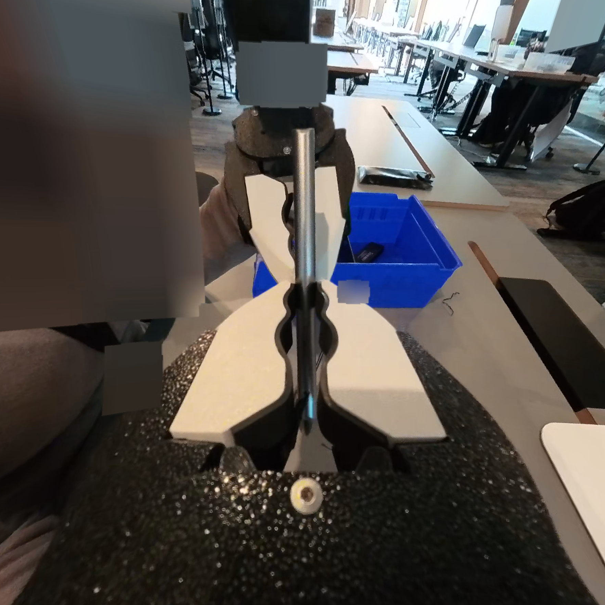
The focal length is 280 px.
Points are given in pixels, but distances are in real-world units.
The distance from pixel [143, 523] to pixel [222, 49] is 578.1 centimetres.
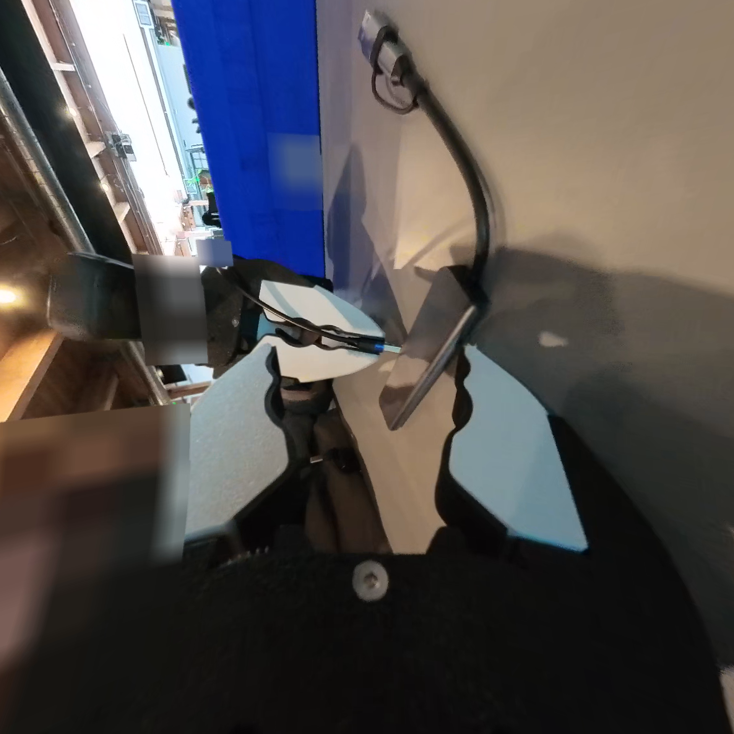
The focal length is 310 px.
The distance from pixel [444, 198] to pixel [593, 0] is 6.9 centimetres.
